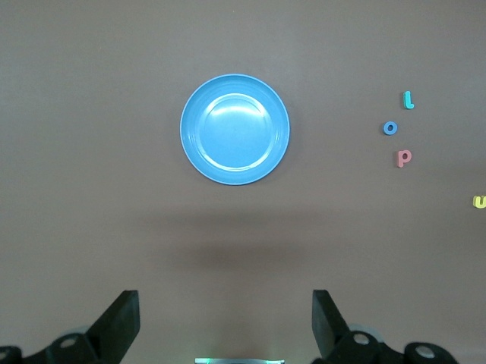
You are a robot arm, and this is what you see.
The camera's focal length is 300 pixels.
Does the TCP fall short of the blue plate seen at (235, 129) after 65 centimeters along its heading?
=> no
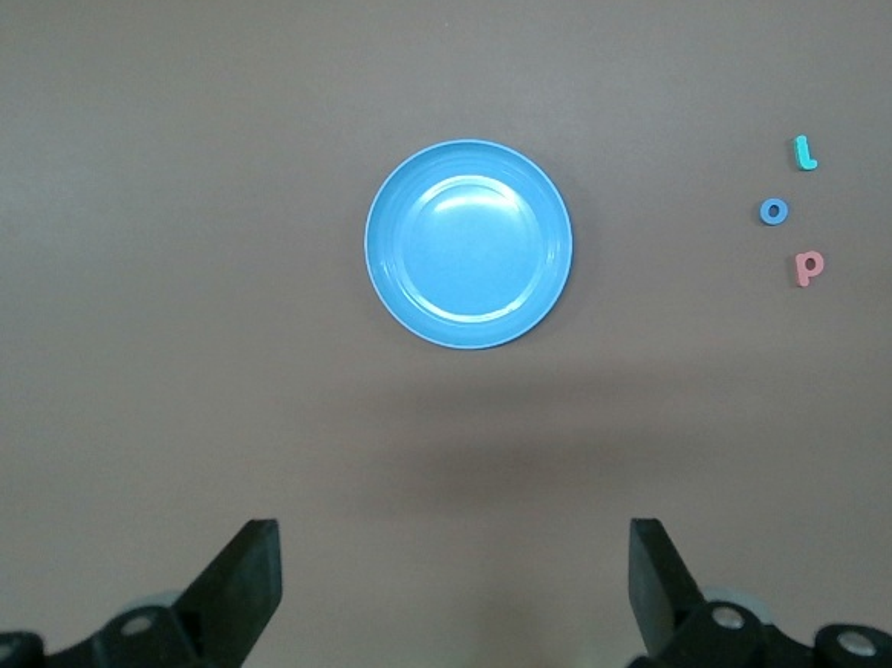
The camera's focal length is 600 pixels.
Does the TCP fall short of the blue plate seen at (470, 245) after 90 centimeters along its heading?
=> no
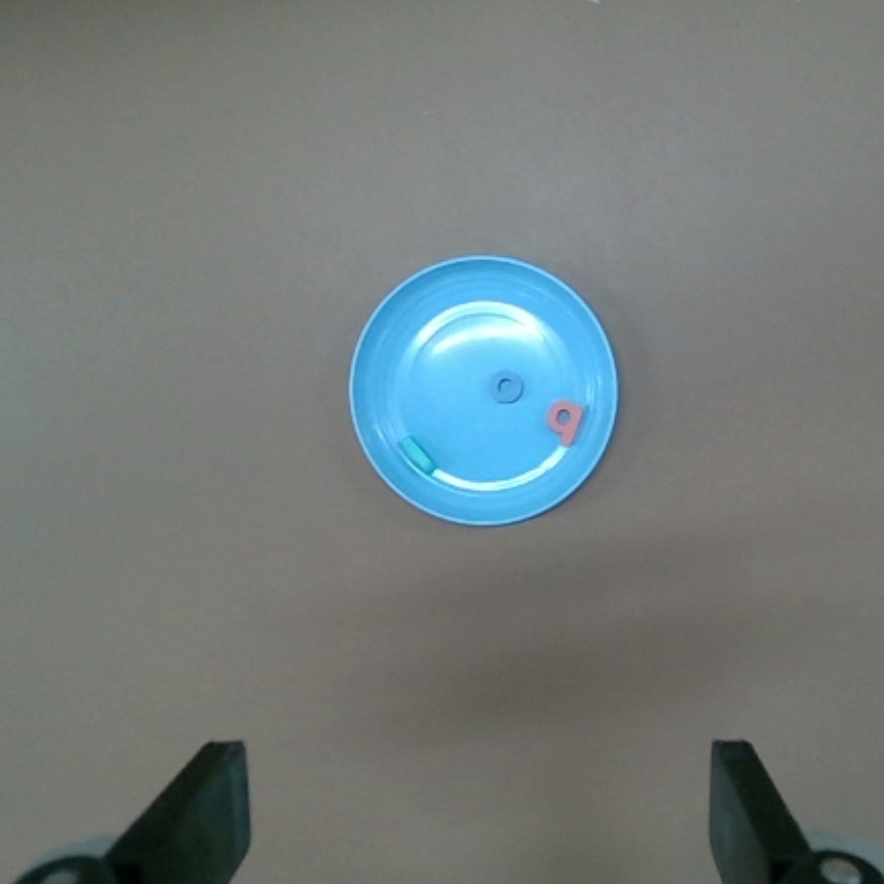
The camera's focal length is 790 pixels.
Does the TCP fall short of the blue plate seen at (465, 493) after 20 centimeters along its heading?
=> yes
